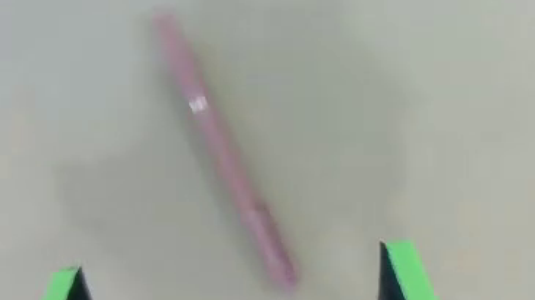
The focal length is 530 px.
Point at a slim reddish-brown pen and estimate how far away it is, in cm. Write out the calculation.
Location: (257, 218)
Edge pixels: (158, 17), (291, 289)
Size in pixels = √((291 − 158)² + (289 − 17)²) = 303 px
Physical size ≈ 14.3 cm
Depth = focal length × physical size ÷ size in pixels = 530 × 14.3 ÷ 303 = 25.0 cm
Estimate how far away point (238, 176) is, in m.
0.239
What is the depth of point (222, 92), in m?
0.236
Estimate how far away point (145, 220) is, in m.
0.248
